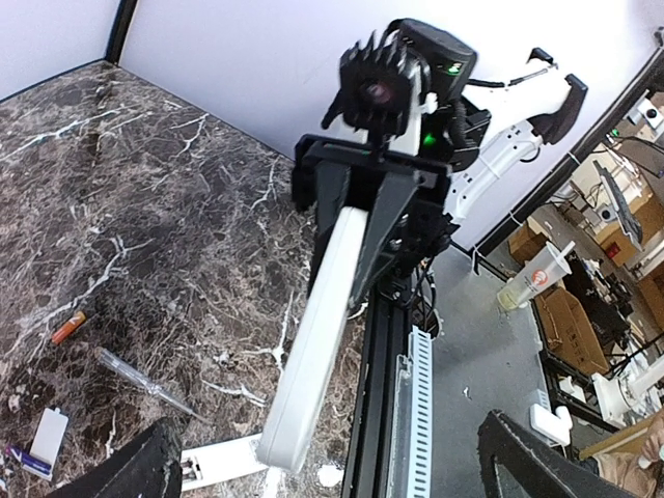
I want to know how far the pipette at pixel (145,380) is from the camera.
291 mm
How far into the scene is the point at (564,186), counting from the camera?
670 mm
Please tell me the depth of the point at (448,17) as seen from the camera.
537 mm
